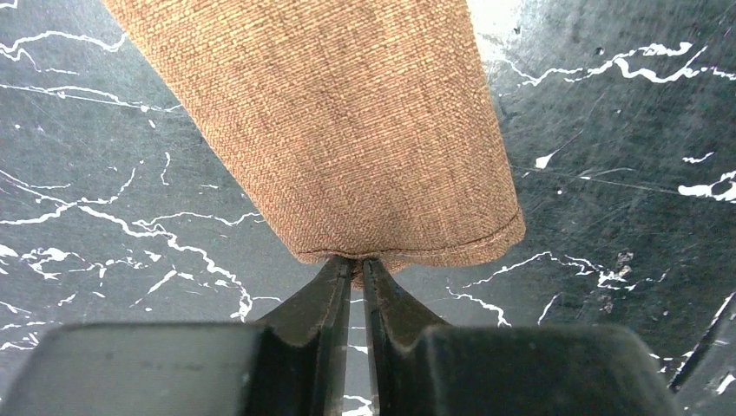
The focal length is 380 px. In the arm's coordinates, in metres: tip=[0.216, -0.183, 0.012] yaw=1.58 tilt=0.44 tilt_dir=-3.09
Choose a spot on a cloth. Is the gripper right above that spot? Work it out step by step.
Cloth: pixel (331, 90)
Going straight down, the gripper lands at: (355, 253)
Gap right in the picture ≈ -0.004 m
Gap up in the picture ≈ 0.066 m
Picture right, in the arm's axes = (cos(yaw), sin(yaw)) = (cos(1.58), sin(1.58)) = (-0.009, 1.000)
Picture up, in the arm's axes = (-sin(yaw), cos(yaw)) = (-1.000, -0.009)
Move = gap right · picture right + gap up · picture up = -0.004 · (-0.009, 1.000) + 0.066 · (-1.000, -0.009) = (-0.066, -0.005) m
Target = tip + move = (0.216, -0.183) + (-0.066, -0.005) = (0.150, -0.188) m
Length of the move = √((-0.066)² + (-0.005)²) = 0.066 m
Lined up (within 0.02 m)? 0.066 ≥ 0.02, so no
